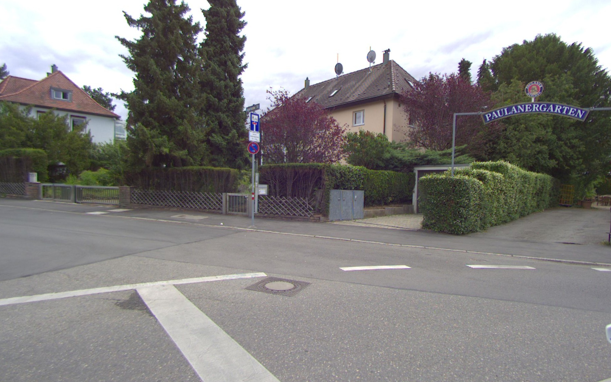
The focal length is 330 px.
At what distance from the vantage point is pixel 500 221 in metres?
14.3

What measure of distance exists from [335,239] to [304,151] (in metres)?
9.59

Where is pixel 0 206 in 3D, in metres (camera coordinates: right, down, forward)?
(-14.65, 0.72, 15.65)

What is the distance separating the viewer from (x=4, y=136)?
20.9 meters

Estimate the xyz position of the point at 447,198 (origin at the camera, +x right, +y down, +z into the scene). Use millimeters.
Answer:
(4920, 256, 11378)

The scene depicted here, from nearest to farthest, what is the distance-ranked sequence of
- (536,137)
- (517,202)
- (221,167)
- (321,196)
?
(321,196) < (221,167) < (517,202) < (536,137)

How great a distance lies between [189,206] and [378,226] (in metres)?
8.82

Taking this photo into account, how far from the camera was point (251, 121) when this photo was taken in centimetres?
1177

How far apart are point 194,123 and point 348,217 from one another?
33.7ft

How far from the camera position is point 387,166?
17.1 metres

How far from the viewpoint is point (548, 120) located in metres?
22.0

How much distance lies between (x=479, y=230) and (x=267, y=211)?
8.18 meters

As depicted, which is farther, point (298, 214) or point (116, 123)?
point (116, 123)

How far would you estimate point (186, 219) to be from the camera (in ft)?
40.8

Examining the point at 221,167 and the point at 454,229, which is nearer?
the point at 454,229

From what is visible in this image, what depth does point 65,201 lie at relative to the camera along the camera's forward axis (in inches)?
740

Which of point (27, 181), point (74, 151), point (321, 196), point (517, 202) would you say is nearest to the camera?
point (321, 196)

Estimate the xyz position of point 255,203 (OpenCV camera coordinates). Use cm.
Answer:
(-217, 53, 1410)

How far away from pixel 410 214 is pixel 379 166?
302 centimetres

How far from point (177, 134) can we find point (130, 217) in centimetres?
469

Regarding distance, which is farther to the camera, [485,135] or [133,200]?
[485,135]

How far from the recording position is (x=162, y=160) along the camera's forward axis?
59.0 ft

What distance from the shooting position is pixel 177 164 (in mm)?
17130
